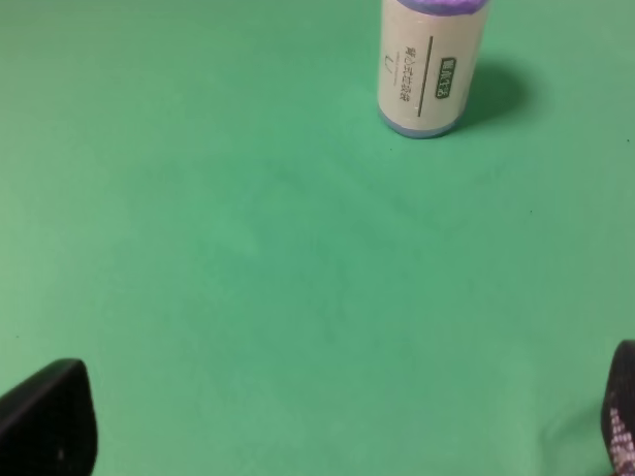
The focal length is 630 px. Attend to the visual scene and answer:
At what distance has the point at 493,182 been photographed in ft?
1.261

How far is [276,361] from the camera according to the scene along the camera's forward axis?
0.325 meters

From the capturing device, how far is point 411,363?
0.324 m

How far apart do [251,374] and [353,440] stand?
6.1 cm

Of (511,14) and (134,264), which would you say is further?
(511,14)

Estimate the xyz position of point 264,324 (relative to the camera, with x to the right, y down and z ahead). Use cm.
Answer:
(-2.8, 4.6, 33.5)

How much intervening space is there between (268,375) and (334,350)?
0.036 meters

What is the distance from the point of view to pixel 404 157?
395 mm

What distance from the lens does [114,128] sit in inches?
16.07

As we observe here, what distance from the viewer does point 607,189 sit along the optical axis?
381 millimetres

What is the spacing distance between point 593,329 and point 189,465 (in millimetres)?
217

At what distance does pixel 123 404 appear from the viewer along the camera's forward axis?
315 millimetres

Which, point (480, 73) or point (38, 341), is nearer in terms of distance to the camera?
point (38, 341)

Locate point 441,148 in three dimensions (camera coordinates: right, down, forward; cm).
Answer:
(7.8, -5.7, 39.8)

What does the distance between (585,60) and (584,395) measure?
24.2cm

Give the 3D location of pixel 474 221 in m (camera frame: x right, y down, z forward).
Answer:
(0.092, -0.010, 0.370)

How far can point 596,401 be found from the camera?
31.5 centimetres

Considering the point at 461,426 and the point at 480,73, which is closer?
the point at 461,426

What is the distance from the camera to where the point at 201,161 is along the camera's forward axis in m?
0.393

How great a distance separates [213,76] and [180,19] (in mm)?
64

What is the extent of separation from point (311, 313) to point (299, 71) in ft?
0.595
